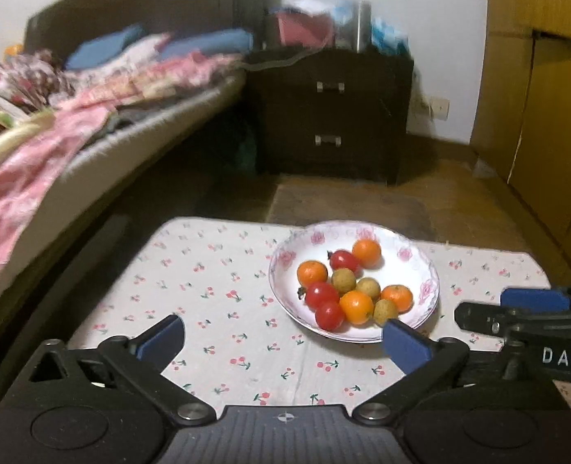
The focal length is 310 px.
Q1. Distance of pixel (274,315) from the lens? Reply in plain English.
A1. Somewhere near 0.312 metres.

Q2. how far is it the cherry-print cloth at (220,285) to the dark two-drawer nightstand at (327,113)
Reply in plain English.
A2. About 0.847 metres, straight-line.

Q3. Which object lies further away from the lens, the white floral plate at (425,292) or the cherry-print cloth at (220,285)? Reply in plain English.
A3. The cherry-print cloth, by depth.

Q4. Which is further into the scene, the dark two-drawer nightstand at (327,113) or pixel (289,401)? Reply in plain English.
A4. the dark two-drawer nightstand at (327,113)

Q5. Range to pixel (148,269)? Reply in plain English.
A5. Roughly 0.363 metres from the viewpoint.

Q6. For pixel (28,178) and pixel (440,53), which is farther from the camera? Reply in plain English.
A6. Farther: pixel (440,53)

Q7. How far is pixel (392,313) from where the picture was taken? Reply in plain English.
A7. Pixel (392,313) sits about 0.269 metres away.

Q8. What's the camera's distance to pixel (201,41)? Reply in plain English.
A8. Roughly 0.957 metres.

